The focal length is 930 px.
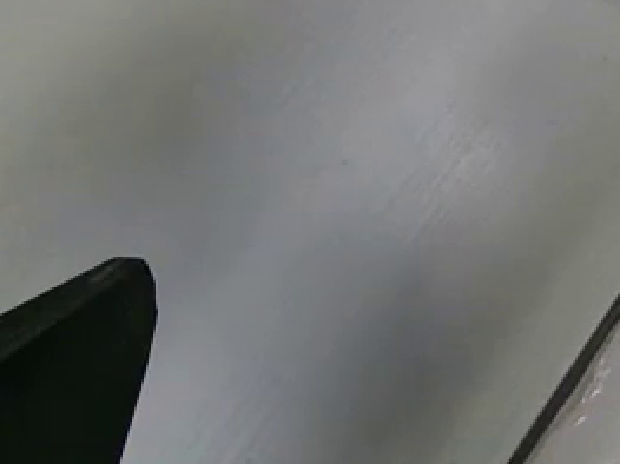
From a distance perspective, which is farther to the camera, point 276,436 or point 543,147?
point 543,147

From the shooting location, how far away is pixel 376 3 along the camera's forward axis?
29.7 cm

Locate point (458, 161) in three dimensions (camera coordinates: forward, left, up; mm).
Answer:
(308, -50, 24)

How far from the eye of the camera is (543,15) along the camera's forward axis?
12.47 inches

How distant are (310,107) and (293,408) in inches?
3.68

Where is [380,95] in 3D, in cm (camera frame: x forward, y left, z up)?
(29.9, -2.3, 4.4)

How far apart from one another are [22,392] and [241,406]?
0.593 feet

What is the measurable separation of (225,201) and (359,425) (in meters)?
0.08

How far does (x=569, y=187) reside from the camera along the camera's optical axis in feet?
1.05

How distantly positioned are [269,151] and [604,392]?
0.15m

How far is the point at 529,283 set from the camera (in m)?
0.32

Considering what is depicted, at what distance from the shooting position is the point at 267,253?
0.29m

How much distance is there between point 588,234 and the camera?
324mm

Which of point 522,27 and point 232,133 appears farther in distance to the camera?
point 522,27

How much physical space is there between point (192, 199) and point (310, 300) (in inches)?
1.89

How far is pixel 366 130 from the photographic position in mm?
297

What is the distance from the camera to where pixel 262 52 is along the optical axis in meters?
0.29

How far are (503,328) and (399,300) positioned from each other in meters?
0.04

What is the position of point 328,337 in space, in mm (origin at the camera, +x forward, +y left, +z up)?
(295, -7, -33)

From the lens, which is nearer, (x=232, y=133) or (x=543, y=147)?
(x=232, y=133)

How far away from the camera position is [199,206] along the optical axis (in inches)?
11.09
